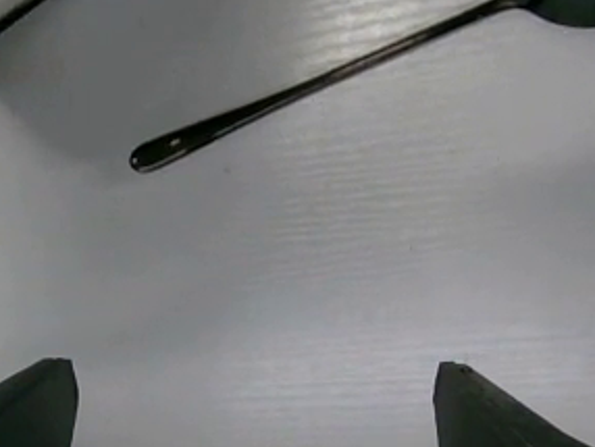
Estimate how far from the lens point (283,186) is. (Unit: m) 0.304 m
Now determine: point (61,439) or point (485,150), which is farther from the camera? Point (485,150)
distance camera point (562,48)
(Unit: m) 0.257 m
Give the depth of point (390,385) relative to the camera. (Unit: m) 0.309 m
What is the direct line distance between point (227,356) and point (485,150)? (Unit: m) 0.135 m
Tell me the distance between the camera and point (227,356). (Unit: m) 0.334 m
What's the range from the camera to point (94,285)? (Unit: m) 0.350 m
